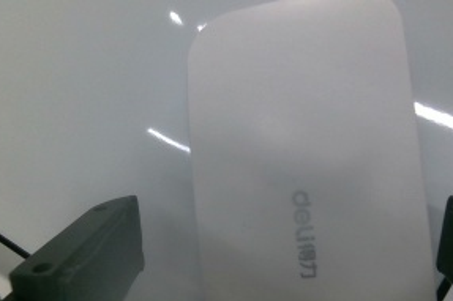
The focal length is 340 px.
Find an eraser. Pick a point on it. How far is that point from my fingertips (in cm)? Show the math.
Where the fingertips would meet: at (287, 208), depth ≈ 11.2 cm
Eraser: at (305, 158), depth ≈ 11.1 cm
Forward = object depth - fingertip depth = 11.1 - 11.2 = -0.1 cm
Right of the fingertips ≈ 0.6 cm
Down from the fingertips ≈ -1.6 cm
Distance = √(forward² + right² + down²) = √((-0.1)² + 0.6² + (-1.6)²) = 1.7 cm
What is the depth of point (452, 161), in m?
0.107
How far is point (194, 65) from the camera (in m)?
0.120
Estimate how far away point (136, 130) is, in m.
0.130
